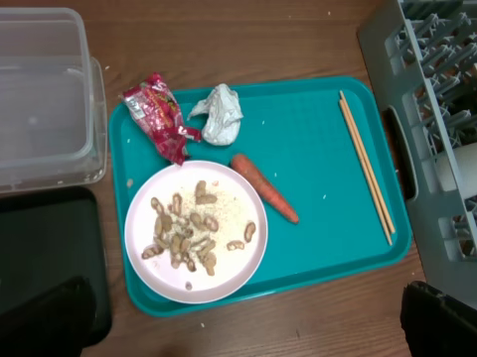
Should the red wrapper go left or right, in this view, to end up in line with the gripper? right
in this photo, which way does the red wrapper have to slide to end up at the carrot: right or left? right
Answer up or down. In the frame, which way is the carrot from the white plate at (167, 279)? up
